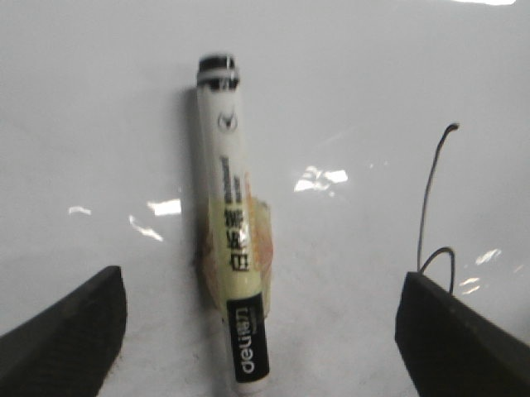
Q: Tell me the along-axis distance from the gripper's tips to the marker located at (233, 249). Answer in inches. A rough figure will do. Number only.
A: 1
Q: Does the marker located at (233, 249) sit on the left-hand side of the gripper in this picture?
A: yes
